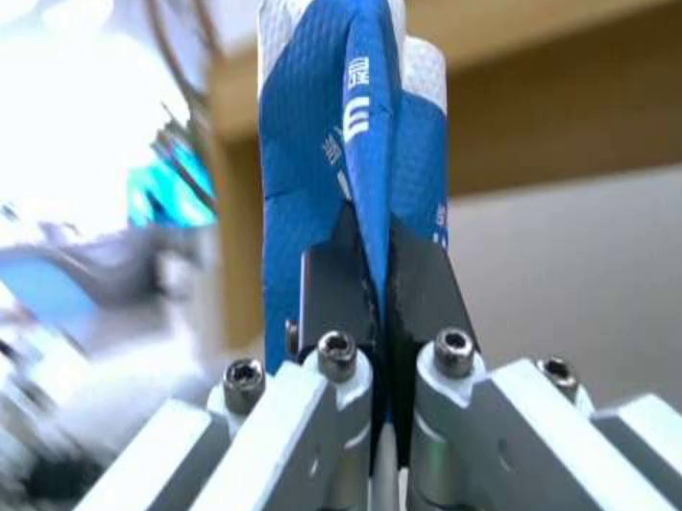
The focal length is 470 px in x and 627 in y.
Which is more close to camera, the surface at (675, 385) or the surface at (485, 46)?
Answer: the surface at (485, 46)
The surface at (643, 260) vs the surface at (442, 2): is the first one farther from the camera?
Answer: yes
What distance is there between the surface at (675, 385) and the surface at (485, 46)?
Answer: ~809 mm
Estimate the real-world distance between the surface at (530, 29) and the surface at (423, 31).
Answer: ~112 mm
